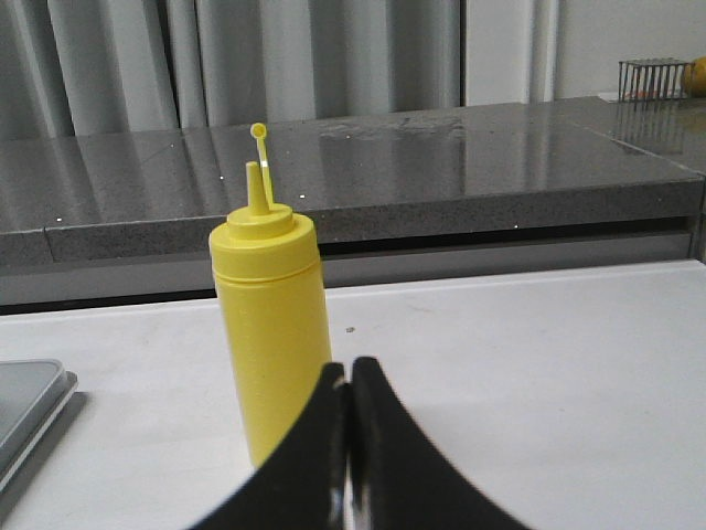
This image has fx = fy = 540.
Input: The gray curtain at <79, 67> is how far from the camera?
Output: 108.9 cm or so.
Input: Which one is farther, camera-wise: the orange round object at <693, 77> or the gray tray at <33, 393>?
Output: The orange round object, I'd say.
